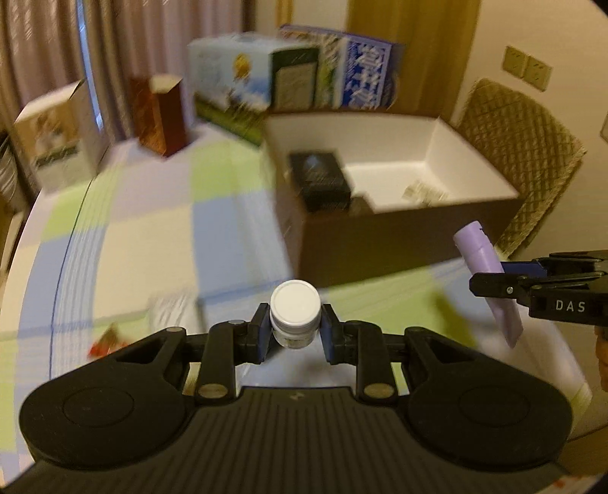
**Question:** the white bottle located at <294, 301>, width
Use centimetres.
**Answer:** The white bottle located at <294, 301>: about 2.3 centimetres.

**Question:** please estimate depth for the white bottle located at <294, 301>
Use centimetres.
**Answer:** It's 12.8 centimetres away.

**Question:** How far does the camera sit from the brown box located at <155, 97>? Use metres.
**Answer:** I'd say 0.396 metres.

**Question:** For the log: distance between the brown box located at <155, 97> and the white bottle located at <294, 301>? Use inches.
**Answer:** ~17.8 inches

